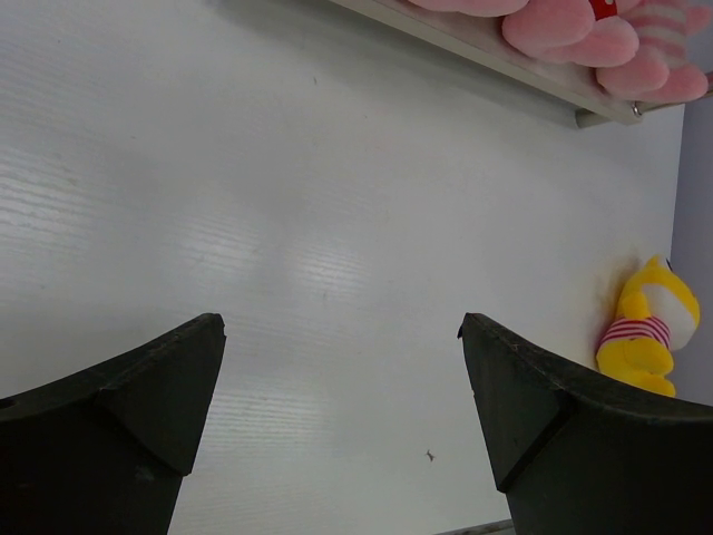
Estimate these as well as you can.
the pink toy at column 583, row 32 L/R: Right
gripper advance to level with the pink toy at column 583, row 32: 8.6 inches
